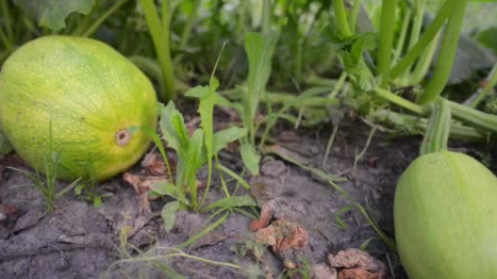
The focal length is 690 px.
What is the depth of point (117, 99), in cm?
83.6
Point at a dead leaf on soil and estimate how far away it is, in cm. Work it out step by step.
Pixel: (282, 236)
Edges: (255, 235), (307, 236)
Size in the image = √((307 − 255)² + (236 − 235)²) = 52 px
Actual size ≈ 5.9 cm
Distance = focal length × actual size / size in the image = 690 × 5.9 / 52 = 78.3 cm
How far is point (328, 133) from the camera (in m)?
1.00
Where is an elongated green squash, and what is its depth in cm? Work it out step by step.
Pixel: (74, 107)
Edges: (1, 73), (148, 139)
Size in the image = √((148 − 1)² + (139 − 73)²) = 161 px
Actual size ≈ 19.5 cm
Distance = focal length × actual size / size in the image = 690 × 19.5 / 161 = 83.6 cm
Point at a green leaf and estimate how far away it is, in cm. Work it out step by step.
Pixel: (256, 72)
Edges: (249, 130), (261, 34)
Size in the image = √((261 − 249)² + (130 − 34)²) = 97 px
Actual size ≈ 13.2 cm
Distance = focal length × actual size / size in the image = 690 × 13.2 / 97 = 93.9 cm
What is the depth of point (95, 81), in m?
0.83
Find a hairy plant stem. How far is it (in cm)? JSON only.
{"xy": [446, 53], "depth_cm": 88.5}
